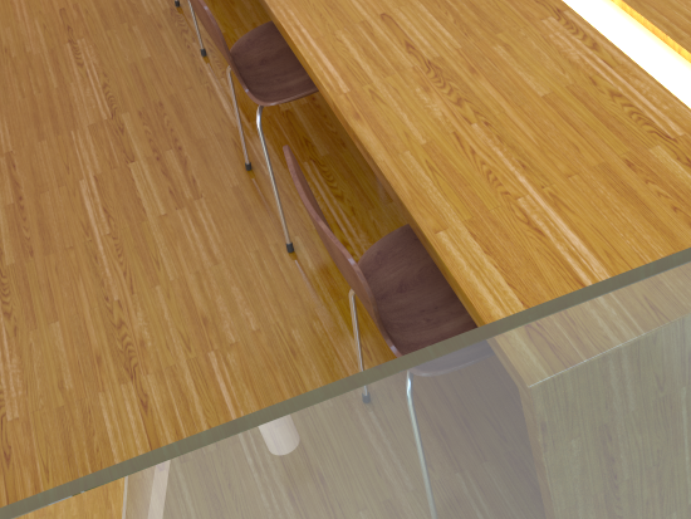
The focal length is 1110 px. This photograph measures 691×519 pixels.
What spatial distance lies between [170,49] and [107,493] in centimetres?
262

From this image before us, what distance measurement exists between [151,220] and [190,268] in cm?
27

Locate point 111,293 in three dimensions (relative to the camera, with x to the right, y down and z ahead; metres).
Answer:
(-0.58, 0.09, 2.88)

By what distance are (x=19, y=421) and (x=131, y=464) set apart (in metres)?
1.34

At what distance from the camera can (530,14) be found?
7.33 feet

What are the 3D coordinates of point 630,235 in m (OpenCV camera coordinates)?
(0.44, -0.04, 1.68)

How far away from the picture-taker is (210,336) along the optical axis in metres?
2.66

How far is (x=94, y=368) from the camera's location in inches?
105

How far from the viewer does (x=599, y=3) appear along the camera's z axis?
7.37 feet

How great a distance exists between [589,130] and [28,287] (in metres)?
1.67

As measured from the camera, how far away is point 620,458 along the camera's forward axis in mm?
1577

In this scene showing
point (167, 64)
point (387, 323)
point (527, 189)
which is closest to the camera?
point (527, 189)

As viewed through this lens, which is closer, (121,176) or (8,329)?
(8,329)

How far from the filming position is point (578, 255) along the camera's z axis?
1.67m

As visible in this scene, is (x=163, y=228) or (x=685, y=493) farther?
(x=163, y=228)

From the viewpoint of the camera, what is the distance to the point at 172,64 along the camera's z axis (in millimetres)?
3690

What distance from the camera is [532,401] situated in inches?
57.2

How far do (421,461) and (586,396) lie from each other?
0.24 m

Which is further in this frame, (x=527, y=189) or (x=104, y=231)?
(x=104, y=231)

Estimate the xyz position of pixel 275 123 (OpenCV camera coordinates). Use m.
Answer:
(-0.20, -0.40, 3.28)

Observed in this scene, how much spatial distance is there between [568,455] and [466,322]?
18.0 inches

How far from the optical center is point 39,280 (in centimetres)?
299

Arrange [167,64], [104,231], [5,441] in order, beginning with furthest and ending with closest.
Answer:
1. [167,64]
2. [104,231]
3. [5,441]
